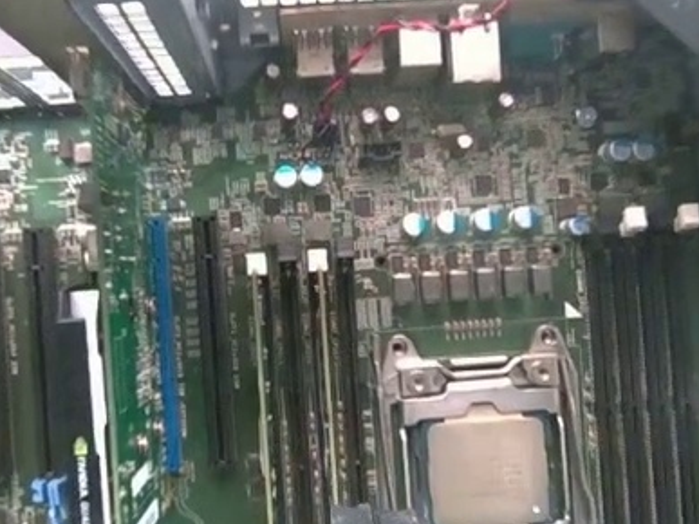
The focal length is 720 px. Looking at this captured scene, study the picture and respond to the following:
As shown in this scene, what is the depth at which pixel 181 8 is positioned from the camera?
18.0 cm

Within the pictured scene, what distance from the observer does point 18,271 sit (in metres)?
0.26

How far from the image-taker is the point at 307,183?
0.852ft

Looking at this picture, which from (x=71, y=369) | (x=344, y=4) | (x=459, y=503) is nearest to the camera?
(x=71, y=369)

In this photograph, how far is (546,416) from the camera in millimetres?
267

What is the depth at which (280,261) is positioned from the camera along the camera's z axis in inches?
9.80

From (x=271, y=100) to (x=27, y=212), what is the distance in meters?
0.10

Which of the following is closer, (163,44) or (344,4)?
(163,44)

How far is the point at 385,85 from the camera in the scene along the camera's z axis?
265mm

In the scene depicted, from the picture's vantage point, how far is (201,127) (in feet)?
0.87

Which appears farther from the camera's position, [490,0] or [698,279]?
[698,279]

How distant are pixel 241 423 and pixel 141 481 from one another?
0.174ft

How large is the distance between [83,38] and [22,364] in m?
0.13

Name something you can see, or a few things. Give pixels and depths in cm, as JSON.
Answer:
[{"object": "socket", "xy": [486, 465], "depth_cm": 26.1}]

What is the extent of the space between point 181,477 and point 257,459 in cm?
2.9

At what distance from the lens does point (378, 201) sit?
0.881 ft

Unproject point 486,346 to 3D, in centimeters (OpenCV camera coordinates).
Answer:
(5.1, 3.1, 27.0)

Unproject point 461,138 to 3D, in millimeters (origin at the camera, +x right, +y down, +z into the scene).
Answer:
(40, -45, 260)
